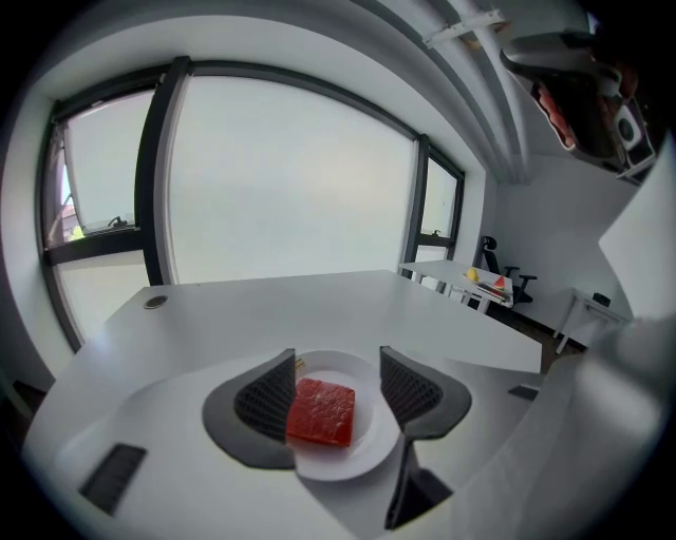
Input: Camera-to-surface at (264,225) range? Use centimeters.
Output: approx. 73.6 cm
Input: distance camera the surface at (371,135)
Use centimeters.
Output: approx. 84.5 cm
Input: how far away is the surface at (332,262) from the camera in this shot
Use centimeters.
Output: approx. 100.3 cm
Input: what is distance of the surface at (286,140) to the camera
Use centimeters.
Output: approx. 64.4 cm
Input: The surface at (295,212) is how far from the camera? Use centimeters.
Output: approx. 79.2 cm
